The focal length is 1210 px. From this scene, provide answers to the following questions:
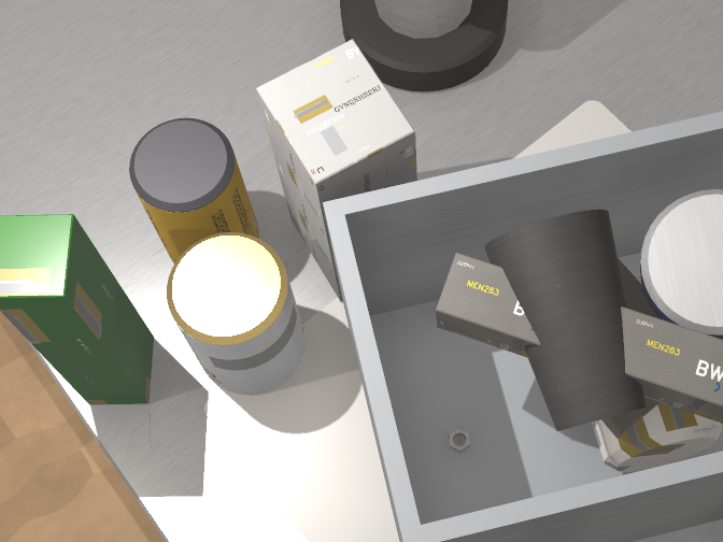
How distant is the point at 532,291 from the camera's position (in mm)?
670

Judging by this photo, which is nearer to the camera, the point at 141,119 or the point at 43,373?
the point at 141,119

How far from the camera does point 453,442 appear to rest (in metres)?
0.793

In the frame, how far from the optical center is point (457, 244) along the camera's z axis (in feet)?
2.488

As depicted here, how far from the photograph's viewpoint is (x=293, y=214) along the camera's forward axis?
0.843m

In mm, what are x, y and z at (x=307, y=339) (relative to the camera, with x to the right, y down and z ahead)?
(-37, 47, 837)

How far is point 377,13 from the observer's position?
895 mm

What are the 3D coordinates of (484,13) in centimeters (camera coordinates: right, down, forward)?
(9.0, -18.9, 89.0)

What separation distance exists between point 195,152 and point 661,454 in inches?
13.54

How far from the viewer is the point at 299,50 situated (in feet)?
3.046

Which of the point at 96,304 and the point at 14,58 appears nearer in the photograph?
the point at 96,304

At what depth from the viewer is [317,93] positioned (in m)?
0.698

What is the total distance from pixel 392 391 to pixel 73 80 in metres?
0.348

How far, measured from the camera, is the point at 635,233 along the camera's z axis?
2.654ft

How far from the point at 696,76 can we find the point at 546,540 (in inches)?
15.51

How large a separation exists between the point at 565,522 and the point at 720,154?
243mm
